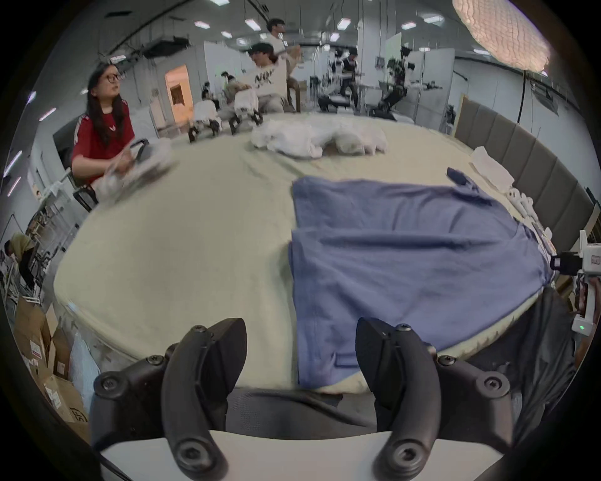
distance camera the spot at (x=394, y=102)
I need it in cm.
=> Approximately 187.3 cm.
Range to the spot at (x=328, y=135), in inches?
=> Approximately 15.6 in.
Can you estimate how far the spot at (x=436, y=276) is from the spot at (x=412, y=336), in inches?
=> Approximately 6.6 in.
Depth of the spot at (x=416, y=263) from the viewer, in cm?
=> Approximately 20.0 cm.
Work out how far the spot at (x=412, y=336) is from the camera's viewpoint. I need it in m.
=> Approximately 0.068 m.
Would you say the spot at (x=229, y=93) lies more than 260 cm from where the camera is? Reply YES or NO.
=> NO.
